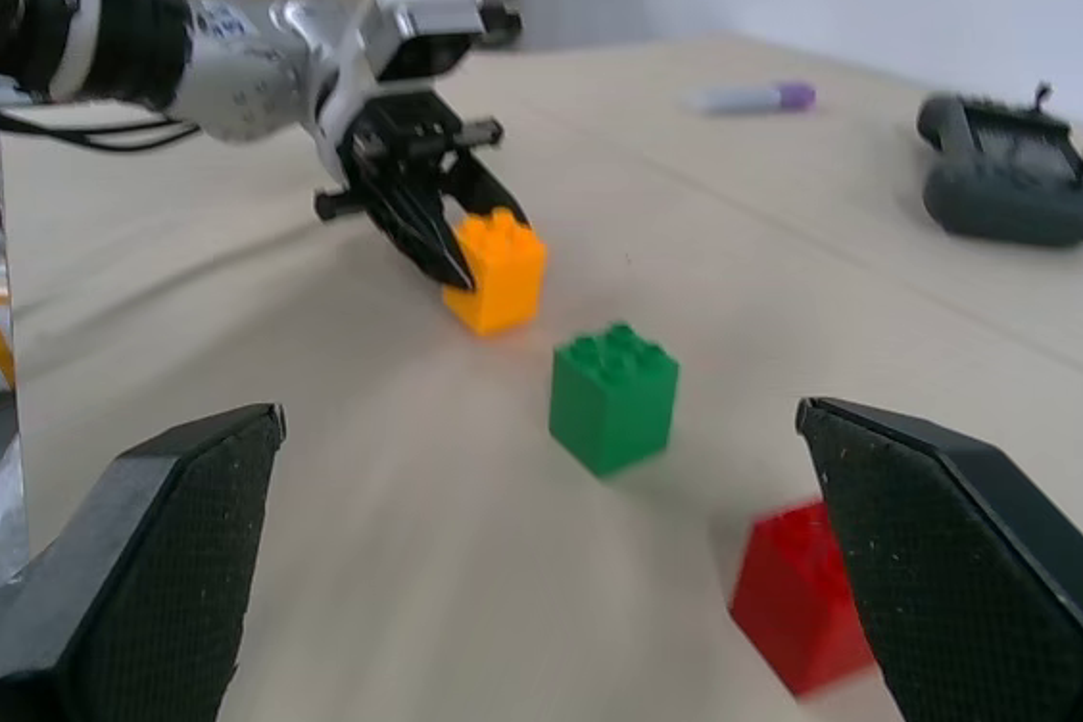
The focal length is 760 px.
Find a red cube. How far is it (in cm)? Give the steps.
Pixel: (792, 605)
Edges: (764, 519), (820, 686)
Size in pixels = √((820 - 764)² + (686 - 519)²) = 176 px
Physical size ≈ 4.4 cm
Depth = focal length · physical size / size in pixels = 760 · 4.4 / 176 = 19.0 cm
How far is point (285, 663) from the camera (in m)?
0.205
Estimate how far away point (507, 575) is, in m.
0.229
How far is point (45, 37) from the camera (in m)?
0.284
